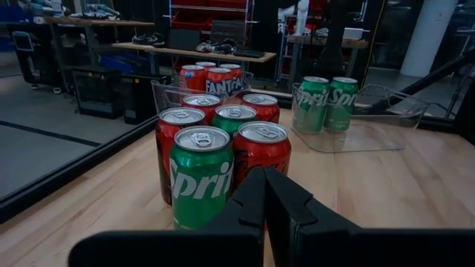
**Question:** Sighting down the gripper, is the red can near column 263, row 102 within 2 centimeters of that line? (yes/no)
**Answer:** No

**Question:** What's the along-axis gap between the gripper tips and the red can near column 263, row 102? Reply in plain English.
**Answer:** Moving straight along its axis, the tool tip reaches the level of the red can near column 263, row 102 after 26.3 centimeters.

